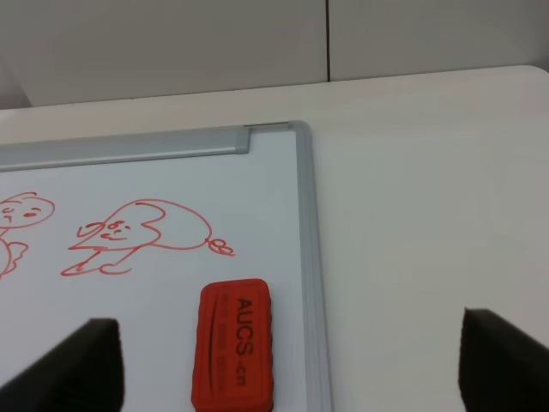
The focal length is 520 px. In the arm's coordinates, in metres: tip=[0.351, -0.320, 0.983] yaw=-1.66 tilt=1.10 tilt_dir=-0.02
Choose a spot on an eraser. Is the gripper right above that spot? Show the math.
Eraser: pixel (233, 355)
Spot straight below the gripper: below the picture
Gap right in the picture ~ -0.063 m
Gap up in the picture ~ 0.110 m
Picture right, in the arm's axes = (cos(yaw), sin(yaw)) = (cos(-1.66), sin(-1.66)) = (-0.089, -0.996)
Picture up, in the arm's axes = (-sin(yaw), cos(yaw)) = (0.996, -0.089)
Move = gap right * picture right + gap up * picture up = -0.063 * (-0.089, -0.996) + 0.110 * (0.996, -0.089) = (0.115, 0.053) m
Target = tip + move = (0.351, -0.320) + (0.115, 0.053) = (0.466, -0.267) m
Distance to move = sqrt(0.115**2 + 0.053**2) = 0.127 m
Lined up (within 0.02 m)? 0.127 >= 0.02, so no
